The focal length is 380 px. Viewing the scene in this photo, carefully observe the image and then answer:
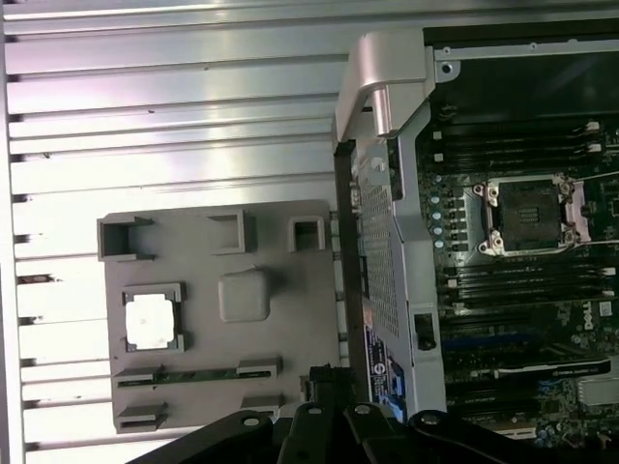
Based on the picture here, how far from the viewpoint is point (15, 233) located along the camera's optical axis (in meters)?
0.367

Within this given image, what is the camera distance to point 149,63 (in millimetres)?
376

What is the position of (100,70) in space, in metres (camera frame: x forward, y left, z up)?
(0.376, 0.208, 0.165)

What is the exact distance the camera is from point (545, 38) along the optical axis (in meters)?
0.214

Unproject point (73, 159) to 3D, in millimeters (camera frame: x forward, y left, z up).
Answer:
(371, 230, 75)

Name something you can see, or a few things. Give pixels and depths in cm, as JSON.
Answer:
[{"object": "computer case", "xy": [530, 215], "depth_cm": 36.2}]

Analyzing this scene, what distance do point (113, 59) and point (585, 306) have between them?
1.704ft

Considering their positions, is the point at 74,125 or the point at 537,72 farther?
the point at 74,125

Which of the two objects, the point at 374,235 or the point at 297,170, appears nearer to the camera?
the point at 374,235

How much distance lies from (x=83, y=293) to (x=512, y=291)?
0.410 meters

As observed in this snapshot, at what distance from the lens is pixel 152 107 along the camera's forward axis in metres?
0.375

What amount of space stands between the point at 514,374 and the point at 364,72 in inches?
9.74

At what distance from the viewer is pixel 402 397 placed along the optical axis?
0.225 meters

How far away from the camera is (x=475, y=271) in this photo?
360mm

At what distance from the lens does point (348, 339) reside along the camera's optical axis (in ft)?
1.181

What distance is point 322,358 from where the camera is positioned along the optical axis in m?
0.366

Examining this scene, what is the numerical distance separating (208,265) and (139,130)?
150mm
